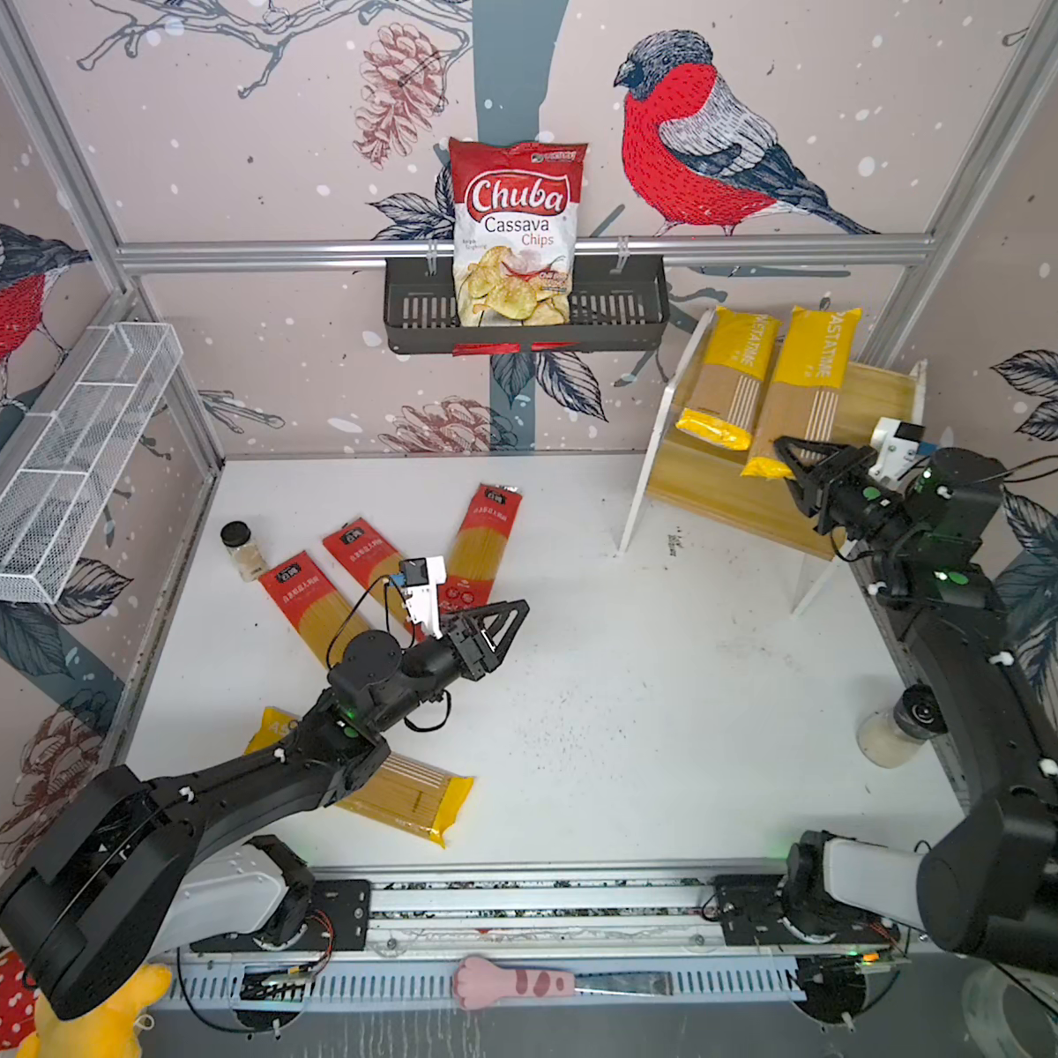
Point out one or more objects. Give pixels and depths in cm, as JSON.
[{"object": "Chuba cassava chips bag", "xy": [516, 204], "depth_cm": 85.5}, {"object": "pink handled scraper tool", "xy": [477, 982], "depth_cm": 68.1}, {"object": "black hanging wire basket", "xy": [619, 303], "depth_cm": 95.9}]
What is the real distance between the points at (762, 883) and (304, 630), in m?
0.69
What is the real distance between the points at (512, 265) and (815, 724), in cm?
76.3
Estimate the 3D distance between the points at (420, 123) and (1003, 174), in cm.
77.5
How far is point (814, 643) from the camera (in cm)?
97.9
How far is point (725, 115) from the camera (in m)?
0.84
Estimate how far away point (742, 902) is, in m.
0.75
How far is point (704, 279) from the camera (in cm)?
101.8
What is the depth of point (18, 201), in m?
0.79
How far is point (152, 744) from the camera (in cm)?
91.2
